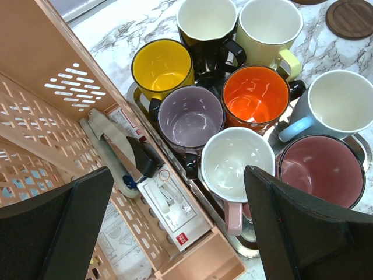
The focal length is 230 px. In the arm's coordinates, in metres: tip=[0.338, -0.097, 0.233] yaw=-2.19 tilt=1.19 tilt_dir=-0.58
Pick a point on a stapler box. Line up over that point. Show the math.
Stapler box: at (169, 204)
Spot straight below the gripper: (192, 194)
Gap right in the image ≈ -0.034 m
Gap up in the image ≈ -0.011 m
Image right, in the arm's axes = (cos(yaw), sin(yaw)) = (cos(-2.19), sin(-2.19)) = (-0.580, -0.814)
Image up, in the arm's axes = (-sin(yaw), cos(yaw)) = (0.814, -0.580)
Move = gap right × image right + gap up × image up = -0.034 × (-0.580, -0.814) + (-0.011) × (0.814, -0.580) = (0.011, 0.034) m
Goal = tip + move = (0.338, -0.097) + (0.011, 0.034) = (0.349, -0.063) m
Distance to move = √(0.011² + 0.034²) = 0.036 m
Lined up to begin with (within 0.02 m)? 0.036 ≥ 0.02, so no
